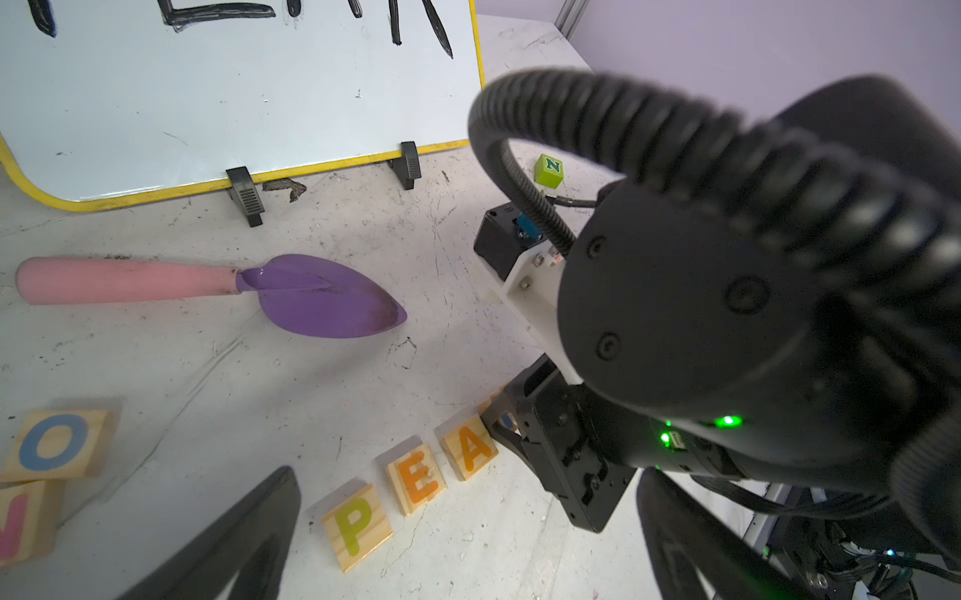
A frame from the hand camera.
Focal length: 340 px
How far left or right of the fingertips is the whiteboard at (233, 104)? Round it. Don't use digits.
Left by seven inches
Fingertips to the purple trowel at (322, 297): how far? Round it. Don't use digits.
Seven inches
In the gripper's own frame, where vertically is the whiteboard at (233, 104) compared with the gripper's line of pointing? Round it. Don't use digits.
Up by four inches
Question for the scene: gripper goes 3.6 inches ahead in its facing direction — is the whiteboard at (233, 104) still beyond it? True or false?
True
